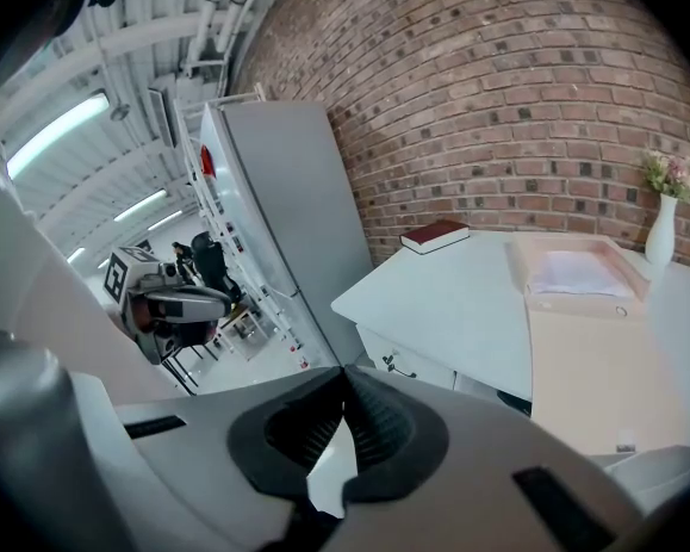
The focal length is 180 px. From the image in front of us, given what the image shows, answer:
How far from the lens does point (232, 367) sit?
1.625m

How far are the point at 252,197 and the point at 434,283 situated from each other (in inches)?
28.08

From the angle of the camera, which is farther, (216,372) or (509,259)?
(216,372)

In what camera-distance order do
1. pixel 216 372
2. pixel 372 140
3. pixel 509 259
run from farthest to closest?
pixel 216 372 → pixel 372 140 → pixel 509 259

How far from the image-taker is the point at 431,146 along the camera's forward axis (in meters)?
0.603

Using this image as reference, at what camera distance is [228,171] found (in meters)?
0.570

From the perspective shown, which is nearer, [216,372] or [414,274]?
[414,274]

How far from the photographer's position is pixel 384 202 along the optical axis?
0.931 metres

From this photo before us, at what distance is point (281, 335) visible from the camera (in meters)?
1.493

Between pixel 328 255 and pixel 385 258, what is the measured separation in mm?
419

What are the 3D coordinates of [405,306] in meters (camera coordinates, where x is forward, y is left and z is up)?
(0.423, -0.148, -0.076)

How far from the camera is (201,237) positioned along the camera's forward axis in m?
1.747

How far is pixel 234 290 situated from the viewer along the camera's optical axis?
2003 millimetres

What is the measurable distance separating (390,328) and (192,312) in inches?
14.08

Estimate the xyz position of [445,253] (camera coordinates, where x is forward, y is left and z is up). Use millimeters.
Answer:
(576, -347, 79)

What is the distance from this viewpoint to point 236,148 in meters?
0.543

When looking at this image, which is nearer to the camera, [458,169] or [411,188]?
[458,169]

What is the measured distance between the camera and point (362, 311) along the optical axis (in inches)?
18.15

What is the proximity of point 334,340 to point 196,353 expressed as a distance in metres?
2.328

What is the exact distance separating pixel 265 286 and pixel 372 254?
77.7cm

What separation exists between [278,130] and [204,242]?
5.707 feet

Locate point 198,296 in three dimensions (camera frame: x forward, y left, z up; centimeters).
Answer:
(18.5, 18.1, -2.5)

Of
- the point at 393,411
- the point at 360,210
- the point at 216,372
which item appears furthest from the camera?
the point at 216,372
